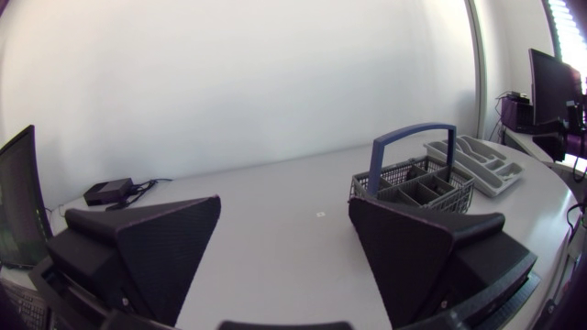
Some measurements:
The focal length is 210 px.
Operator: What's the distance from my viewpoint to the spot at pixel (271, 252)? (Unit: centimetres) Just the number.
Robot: 36.8
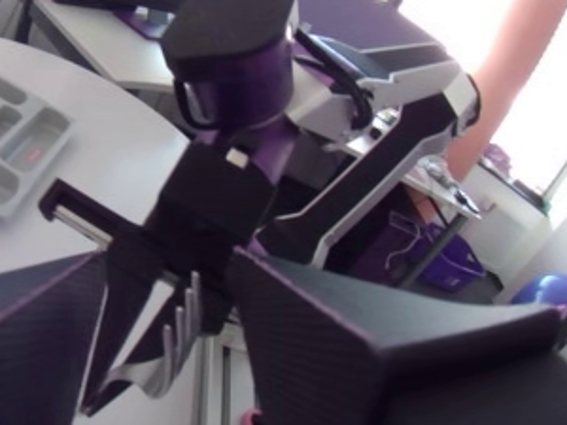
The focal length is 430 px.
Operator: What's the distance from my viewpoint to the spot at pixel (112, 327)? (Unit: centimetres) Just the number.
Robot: 19.1
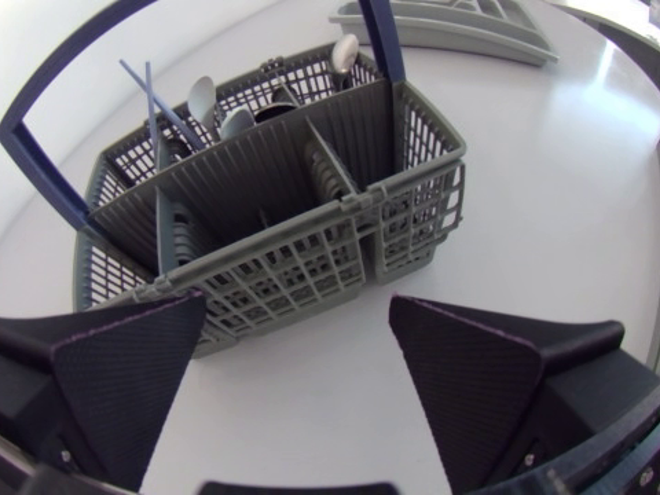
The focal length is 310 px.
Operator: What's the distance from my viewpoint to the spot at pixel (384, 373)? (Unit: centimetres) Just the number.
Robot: 20.0
